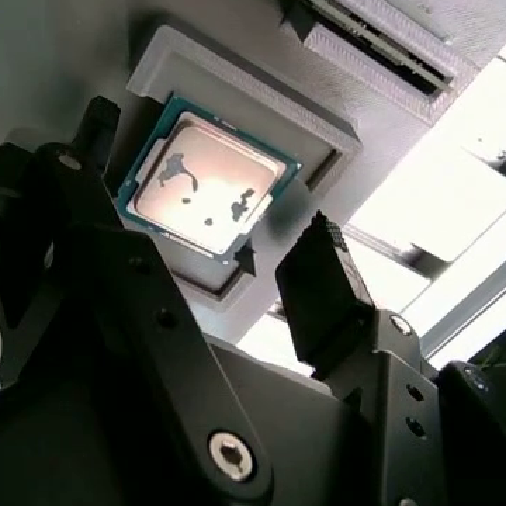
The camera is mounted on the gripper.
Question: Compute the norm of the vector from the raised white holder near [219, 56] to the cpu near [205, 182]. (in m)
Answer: 0.03 m.

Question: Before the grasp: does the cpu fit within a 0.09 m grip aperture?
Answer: Yes.

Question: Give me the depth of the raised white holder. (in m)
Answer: 0.13 m.

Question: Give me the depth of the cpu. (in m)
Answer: 0.14 m.

